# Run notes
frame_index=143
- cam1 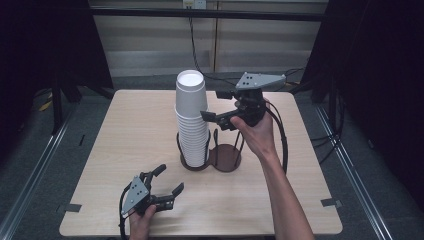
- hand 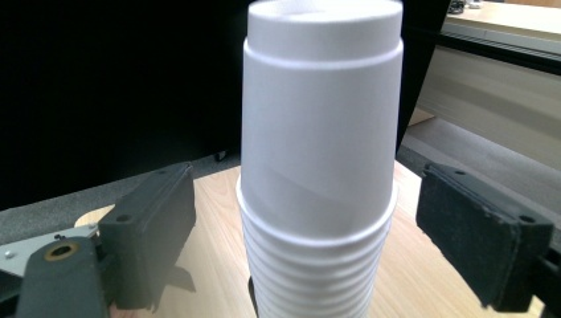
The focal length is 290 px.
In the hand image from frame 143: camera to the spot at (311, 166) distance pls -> 113 mm.
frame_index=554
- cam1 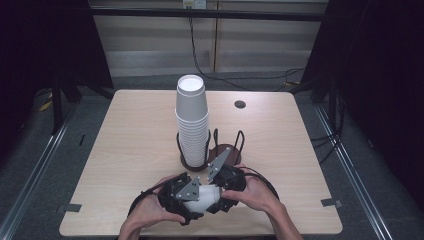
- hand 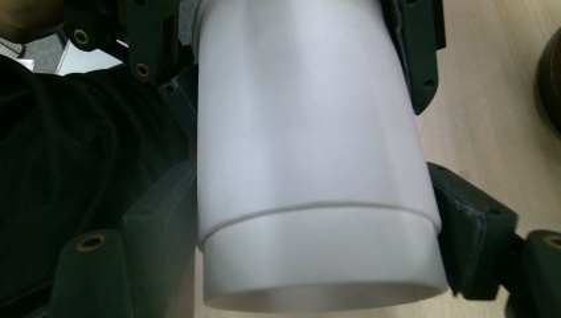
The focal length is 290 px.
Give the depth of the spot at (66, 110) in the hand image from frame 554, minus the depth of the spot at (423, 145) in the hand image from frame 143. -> -1556 mm.
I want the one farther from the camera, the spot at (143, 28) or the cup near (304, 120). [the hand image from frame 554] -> The spot at (143, 28).
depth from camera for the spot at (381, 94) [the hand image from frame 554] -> 68 mm.
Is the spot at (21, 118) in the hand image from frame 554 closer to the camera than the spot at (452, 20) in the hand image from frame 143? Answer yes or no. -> Yes.
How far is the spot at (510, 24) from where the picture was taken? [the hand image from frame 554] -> 163 mm.
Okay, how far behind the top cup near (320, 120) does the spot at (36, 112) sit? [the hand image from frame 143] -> 951 mm.
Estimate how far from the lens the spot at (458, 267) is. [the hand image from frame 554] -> 66 mm.
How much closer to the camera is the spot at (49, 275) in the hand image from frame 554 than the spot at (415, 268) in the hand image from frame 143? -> 192 mm.
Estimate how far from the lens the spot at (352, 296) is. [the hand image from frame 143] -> 161 mm.
